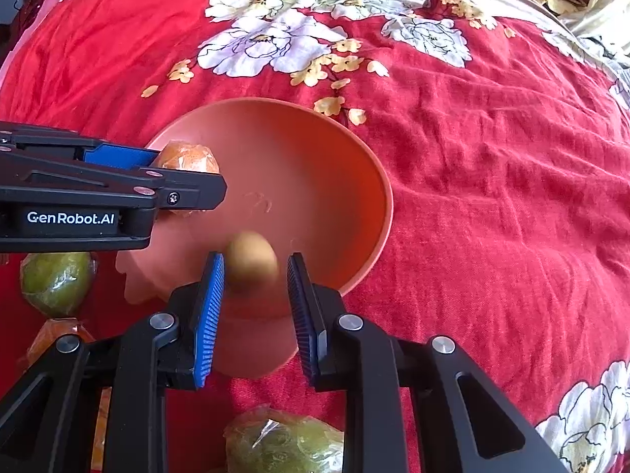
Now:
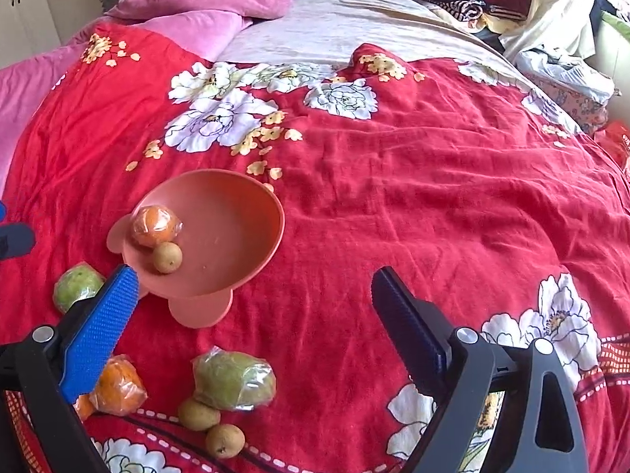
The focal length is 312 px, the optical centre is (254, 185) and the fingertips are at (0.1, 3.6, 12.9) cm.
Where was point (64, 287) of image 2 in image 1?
[32, 268]
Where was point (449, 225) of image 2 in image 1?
[570, 227]
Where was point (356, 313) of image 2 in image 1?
[485, 359]
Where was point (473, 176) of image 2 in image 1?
[593, 167]
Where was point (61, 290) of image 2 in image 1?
[28, 272]
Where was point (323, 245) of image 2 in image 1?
[437, 238]
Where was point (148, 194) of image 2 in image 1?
[169, 127]
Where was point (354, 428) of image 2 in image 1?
out of view
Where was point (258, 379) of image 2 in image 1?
[331, 467]
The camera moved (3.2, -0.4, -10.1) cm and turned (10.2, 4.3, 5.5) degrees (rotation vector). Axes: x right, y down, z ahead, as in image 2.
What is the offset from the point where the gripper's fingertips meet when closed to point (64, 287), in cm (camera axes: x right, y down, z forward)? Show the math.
Same point in image 1: (32, 268)
Lens distortion: large, but it has little effect on this depth
Corrected for the turn = (32, 268) rotated by (-10.2, -4.3, -5.5) degrees = (-11, 364)
Parallax in y = 364 − 287 = 77 px
Pixels from centre = 364 − 185 = 179 px
Depth = (focal length × move down − pixels from centre × move ahead) ÷ parallax = (312 × (-0.4) − 179 × (-10.1)) ÷ 77 = (-124.8 − (-1807.9)) ÷ 77 = 1683.1 ÷ 77 = 21.9 cm
Right of the camera ≈ -16.1 cm
Down from the camera ≈ 8.6 cm
From the fingertips = (right, down, depth) − fingertips = (-16.1, 8.6, 21.9) − (0.1, 3.6, 12.9) = (-16.2, 5.0, 9.0) cm
If I closed now, would that point be between the fingertips? no
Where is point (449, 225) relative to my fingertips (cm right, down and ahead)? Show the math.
Same point in image 1: (570, 227)
Lens distortion: too large to triangulate
Depth by eye ≈ 23.2 cm
Right of the camera ≈ 17.0 cm
Down from the camera ≈ 3.5 cm
From the fingertips = (right, down, depth) − fingertips = (17.0, 3.5, 23.2) − (0.1, 3.6, 12.9) = (16.9, -0.1, 10.3) cm
If I closed now, would that point be between the fingertips? no
